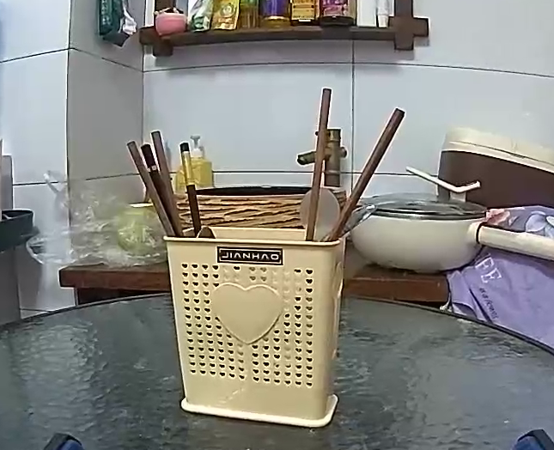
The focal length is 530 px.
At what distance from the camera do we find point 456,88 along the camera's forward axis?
133.0 cm

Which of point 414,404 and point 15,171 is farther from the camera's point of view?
point 15,171

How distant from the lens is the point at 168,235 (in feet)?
1.41

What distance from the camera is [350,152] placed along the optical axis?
4.583ft

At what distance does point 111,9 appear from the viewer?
1.16 metres

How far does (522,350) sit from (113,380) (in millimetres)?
473

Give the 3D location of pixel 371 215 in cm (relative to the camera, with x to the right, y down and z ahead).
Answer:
(17.7, -1.8, 98.8)

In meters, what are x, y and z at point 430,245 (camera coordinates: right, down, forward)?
(0.282, 0.034, 0.947)

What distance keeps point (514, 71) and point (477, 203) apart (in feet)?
1.58

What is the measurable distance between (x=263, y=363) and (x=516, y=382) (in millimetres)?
274

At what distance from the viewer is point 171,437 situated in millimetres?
399

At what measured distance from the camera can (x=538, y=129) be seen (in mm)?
1302

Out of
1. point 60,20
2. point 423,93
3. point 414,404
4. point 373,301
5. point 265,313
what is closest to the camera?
point 265,313

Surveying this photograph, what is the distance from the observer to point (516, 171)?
1094 mm

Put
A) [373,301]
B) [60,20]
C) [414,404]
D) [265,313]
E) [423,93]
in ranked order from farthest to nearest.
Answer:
1. [423,93]
2. [60,20]
3. [373,301]
4. [414,404]
5. [265,313]

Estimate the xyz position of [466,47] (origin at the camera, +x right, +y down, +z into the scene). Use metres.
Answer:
(0.503, -0.489, 1.310)

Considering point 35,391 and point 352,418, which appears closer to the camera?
point 352,418

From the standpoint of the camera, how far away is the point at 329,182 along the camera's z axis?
1330 mm

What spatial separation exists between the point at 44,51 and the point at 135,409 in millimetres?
940

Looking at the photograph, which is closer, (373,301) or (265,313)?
(265,313)

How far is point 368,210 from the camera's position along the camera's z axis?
100.4 cm

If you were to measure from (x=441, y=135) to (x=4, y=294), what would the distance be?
116.3cm

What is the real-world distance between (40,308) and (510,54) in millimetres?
1368
